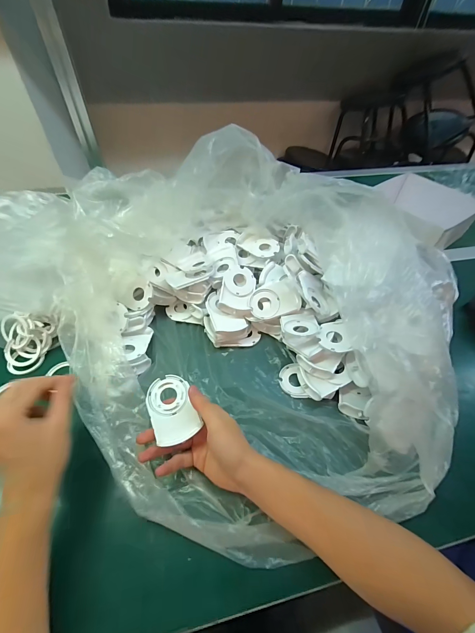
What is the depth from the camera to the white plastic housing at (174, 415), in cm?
34.6
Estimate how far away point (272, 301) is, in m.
0.46
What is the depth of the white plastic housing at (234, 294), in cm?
47.2
